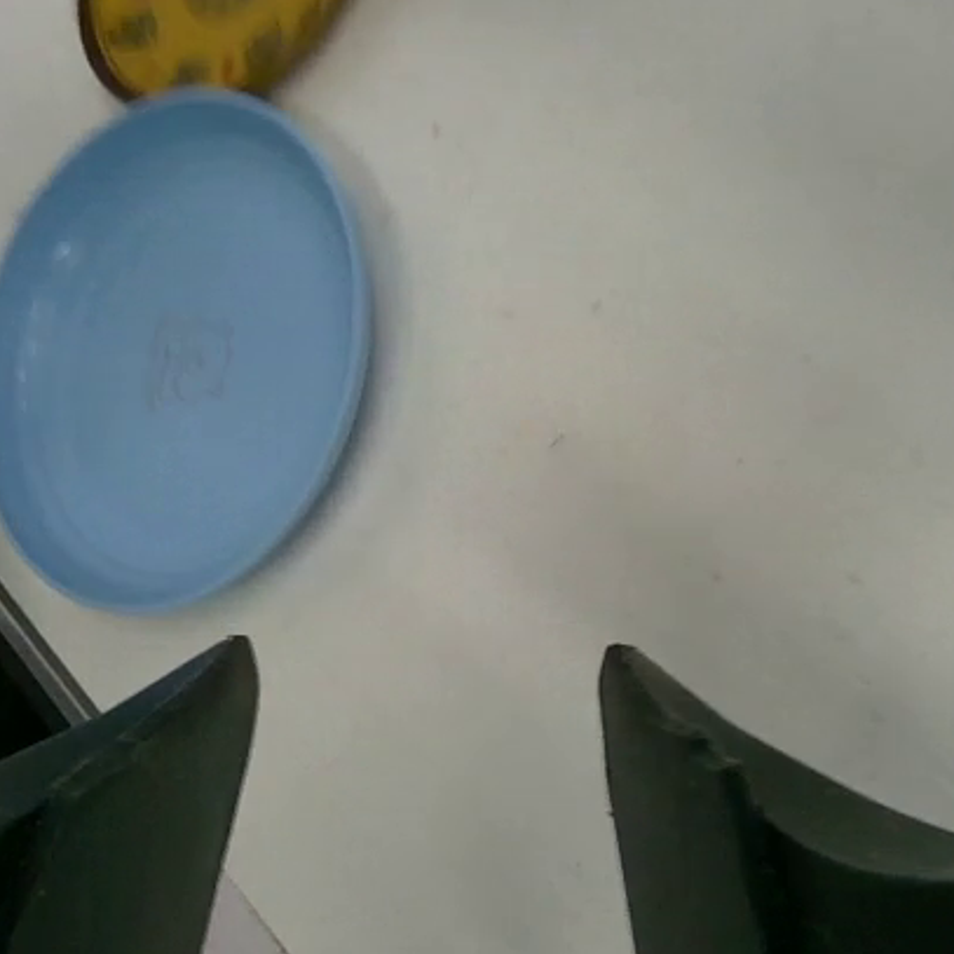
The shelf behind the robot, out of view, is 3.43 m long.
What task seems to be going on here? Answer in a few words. Unclear; open gripper over a table
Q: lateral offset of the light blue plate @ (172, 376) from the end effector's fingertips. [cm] 11.3 centimeters left
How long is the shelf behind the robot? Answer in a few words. 3.43 m
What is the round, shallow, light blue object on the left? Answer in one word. Plate
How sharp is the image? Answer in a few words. Soft and slightly blurry
